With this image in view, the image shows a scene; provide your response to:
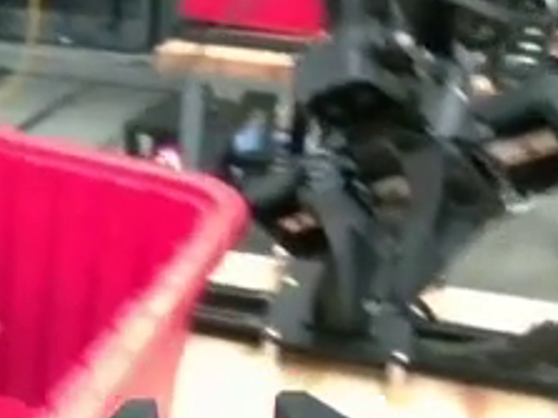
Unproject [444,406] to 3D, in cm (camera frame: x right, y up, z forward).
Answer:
(13.2, -16.2, 67.4)

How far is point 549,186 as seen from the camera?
0.445m

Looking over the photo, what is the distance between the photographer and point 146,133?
271.5 centimetres

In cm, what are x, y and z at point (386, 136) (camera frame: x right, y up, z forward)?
(5.5, 3.8, 45.7)

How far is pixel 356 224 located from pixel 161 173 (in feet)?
0.428

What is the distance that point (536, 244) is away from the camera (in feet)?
10.725

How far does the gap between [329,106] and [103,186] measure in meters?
0.155

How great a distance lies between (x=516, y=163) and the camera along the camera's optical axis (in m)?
0.437

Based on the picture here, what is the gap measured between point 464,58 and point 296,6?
1.718 metres

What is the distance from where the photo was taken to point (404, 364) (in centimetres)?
70.5

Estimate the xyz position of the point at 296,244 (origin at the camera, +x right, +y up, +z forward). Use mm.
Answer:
(9, -23, 524)

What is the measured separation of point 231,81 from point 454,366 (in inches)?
53.63

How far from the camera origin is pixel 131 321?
0.344 meters

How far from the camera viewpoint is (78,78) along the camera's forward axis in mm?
4646

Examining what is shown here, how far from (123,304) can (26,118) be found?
3588 millimetres

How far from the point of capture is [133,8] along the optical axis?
4575mm

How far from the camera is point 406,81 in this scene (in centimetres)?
44.8

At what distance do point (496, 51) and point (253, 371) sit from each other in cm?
33.6
